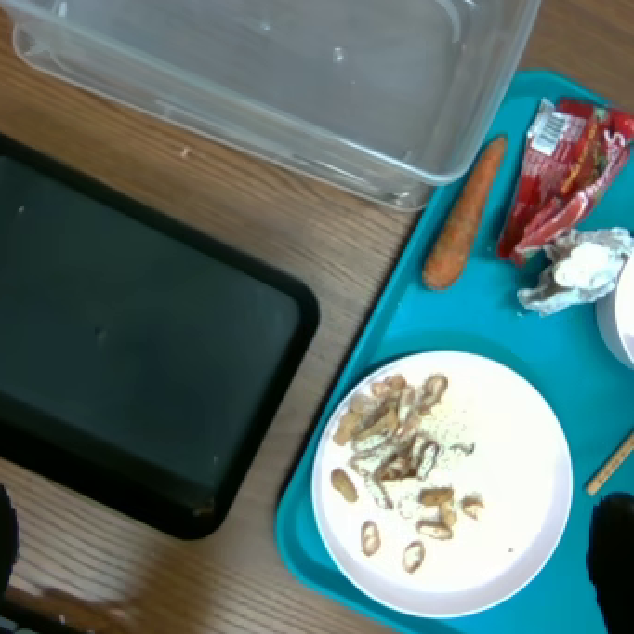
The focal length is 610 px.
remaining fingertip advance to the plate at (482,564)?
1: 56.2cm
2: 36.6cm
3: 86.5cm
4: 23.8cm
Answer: 4
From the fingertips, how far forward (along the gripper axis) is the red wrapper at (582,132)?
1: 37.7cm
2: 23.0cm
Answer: 1
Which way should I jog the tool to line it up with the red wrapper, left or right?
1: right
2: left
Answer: 1
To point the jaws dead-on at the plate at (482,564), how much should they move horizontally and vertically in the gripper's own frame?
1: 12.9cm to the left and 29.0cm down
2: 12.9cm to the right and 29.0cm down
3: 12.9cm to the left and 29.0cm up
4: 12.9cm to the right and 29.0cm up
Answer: 2
